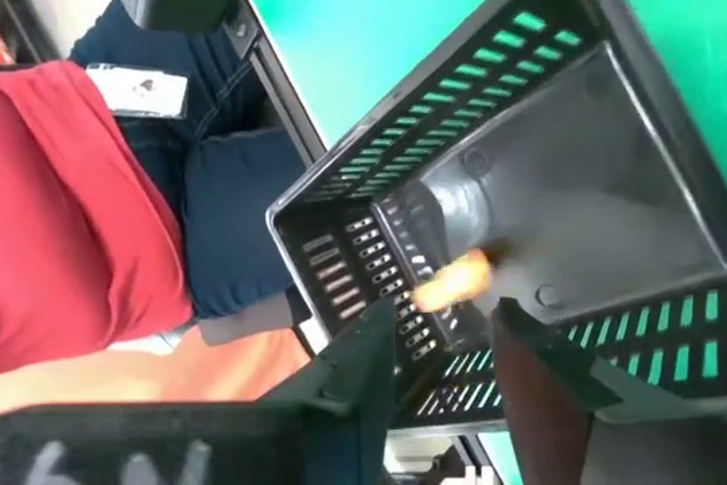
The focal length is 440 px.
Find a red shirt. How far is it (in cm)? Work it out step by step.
Position in the image: (66, 202)
Edges: (53, 62), (83, 354)
Apparent size = √((83 - 53)² + (354 - 62)²) = 294 px
True size ≈ 33.6 cm
Distance = focal length · true size / apparent size = 440 · 33.6 / 294 = 50.3 cm
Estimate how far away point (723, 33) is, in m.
0.155
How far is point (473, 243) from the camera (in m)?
0.227
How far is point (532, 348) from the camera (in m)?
0.079
